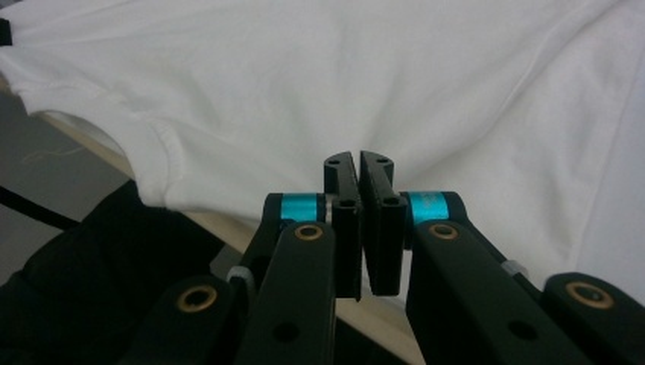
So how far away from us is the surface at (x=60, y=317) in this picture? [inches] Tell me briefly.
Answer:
The surface at (x=60, y=317) has a depth from the camera of 12.0 in.
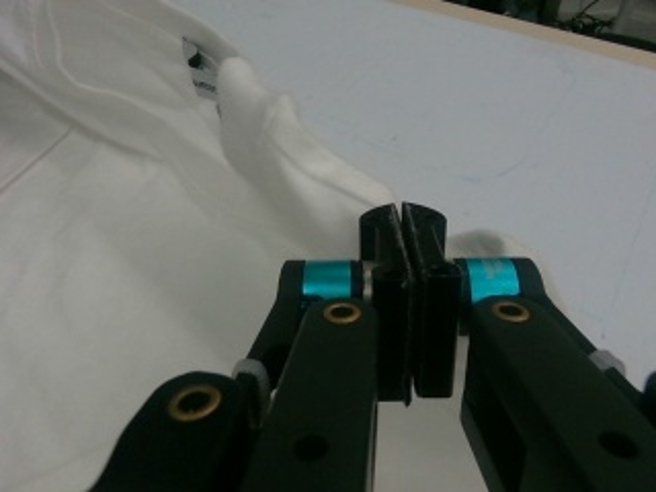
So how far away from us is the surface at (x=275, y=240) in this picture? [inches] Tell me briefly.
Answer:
The surface at (x=275, y=240) has a depth from the camera of 8.8 in.
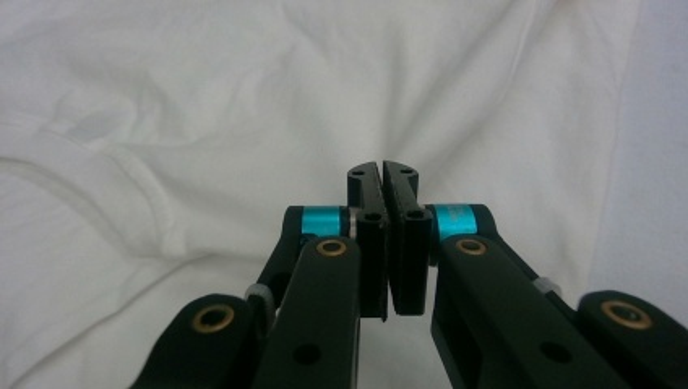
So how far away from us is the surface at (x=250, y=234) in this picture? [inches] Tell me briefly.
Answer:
The surface at (x=250, y=234) has a depth from the camera of 5.5 in.
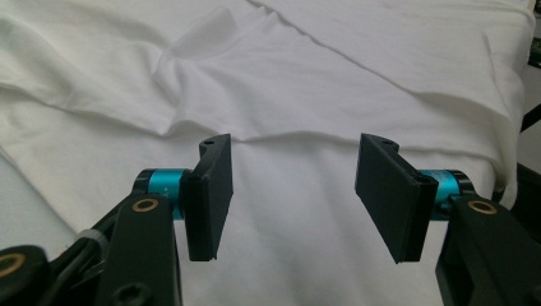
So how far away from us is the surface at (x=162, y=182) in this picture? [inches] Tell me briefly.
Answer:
The surface at (x=162, y=182) has a depth from the camera of 3.2 in.
